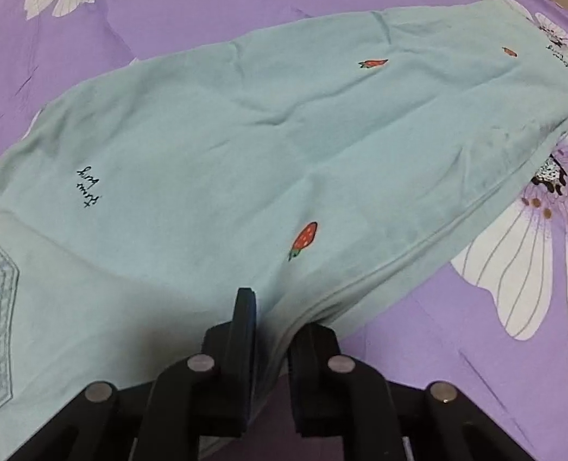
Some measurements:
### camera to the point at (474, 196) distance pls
Somewhere near 5.9 in.

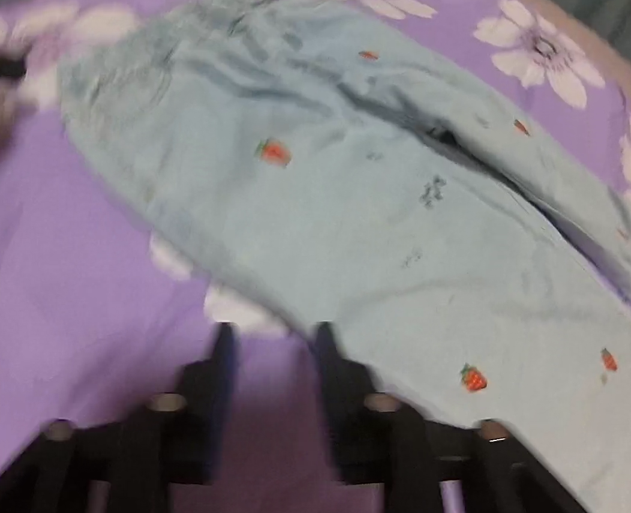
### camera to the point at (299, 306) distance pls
Somewhere near 6.5 in.

